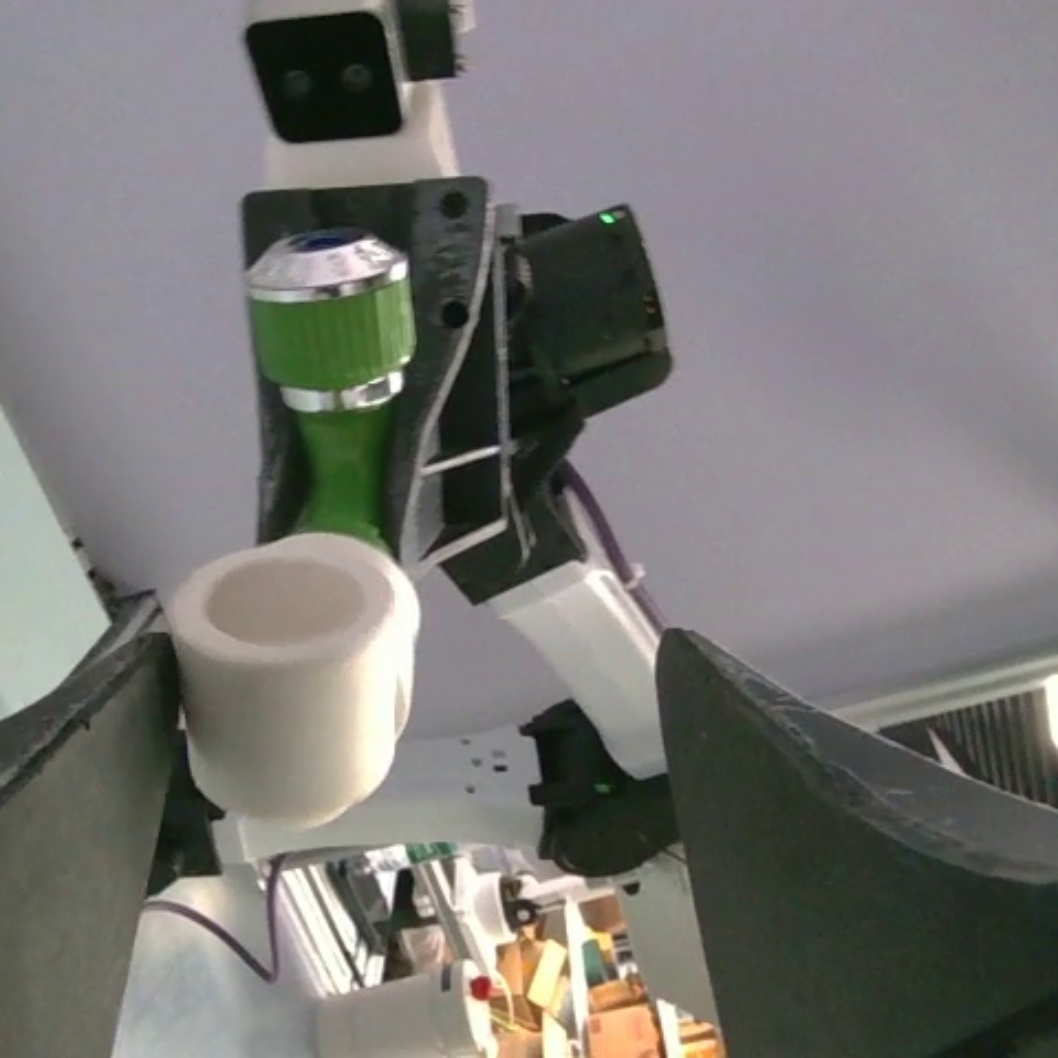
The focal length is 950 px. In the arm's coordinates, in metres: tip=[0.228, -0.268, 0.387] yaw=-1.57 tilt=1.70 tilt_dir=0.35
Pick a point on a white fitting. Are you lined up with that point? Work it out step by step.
White fitting: at (296, 616)
Going straight down, the gripper lands at: (399, 650)
Offset right in the picture ≈ -0.011 m
Offset up in the picture ≈ 0.001 m
Picture right, in the arm's axes = (cos(yaw), sin(yaw)) = (cos(-1.57), sin(-1.57)) = (0.001, -1.000)
Picture up, in the arm's axes = (-sin(yaw), cos(yaw)) = (1.000, 0.001)
Move = offset right × picture right + offset up × picture up = -0.011 × (0.001, -1.000) + 0.001 × (1.000, 0.001) = (0.001, 0.011) m
Target = tip + move = (0.228, -0.268) + (0.001, 0.011) = (0.229, -0.257) m
Distance to move = √(0.001² + 0.011²) = 0.011 m
Lined up (within 0.02 m)? 0.011 < 0.02, so yes
